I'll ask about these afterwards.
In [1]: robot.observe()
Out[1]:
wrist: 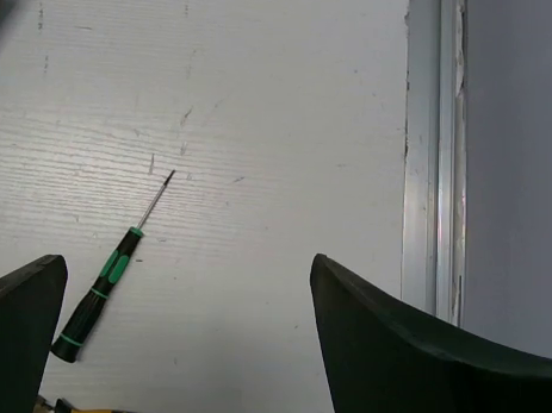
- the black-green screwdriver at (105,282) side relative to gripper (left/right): Left
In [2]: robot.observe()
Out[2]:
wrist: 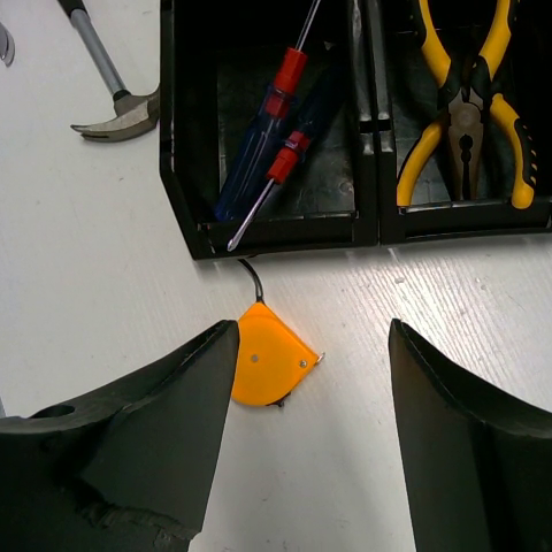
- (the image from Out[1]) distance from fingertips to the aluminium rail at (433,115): 294 millimeters
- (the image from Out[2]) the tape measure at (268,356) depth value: 286 millimeters
